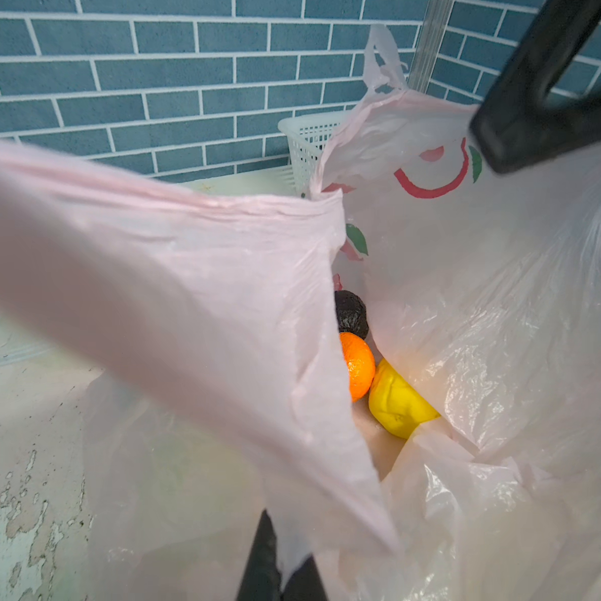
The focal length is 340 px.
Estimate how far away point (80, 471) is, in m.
0.274
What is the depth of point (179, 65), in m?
0.543
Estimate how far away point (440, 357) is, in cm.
25.5
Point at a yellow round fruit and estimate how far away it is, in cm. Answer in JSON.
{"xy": [400, 407], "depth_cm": 27.9}
